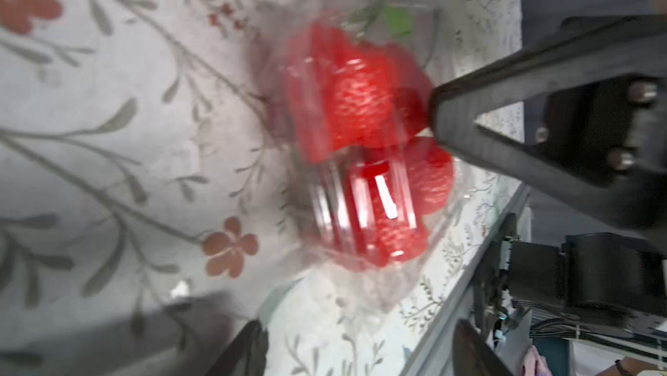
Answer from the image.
[request] The strawberry @ [430, 162]: lateral and vertical shift needed to align the TCP, in mm?
[reply] Right by 28 mm, then up by 31 mm
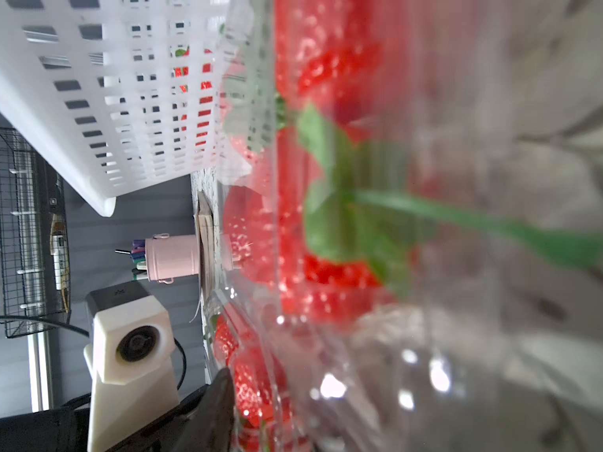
[request] The white basket @ [92, 97]: lateral and vertical shift needed to align the TCP, in mm?
[reply] Left by 93 mm, then up by 85 mm
